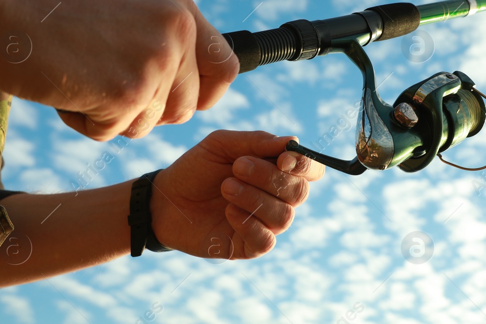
est. distance the wristwatch seen at (142, 217) to the point at (120, 228) (cm): 2.4
distance camera to the wristwatch seen at (142, 217) (cm): 51.1
viewer distance to the point at (120, 228) (cm): 52.0
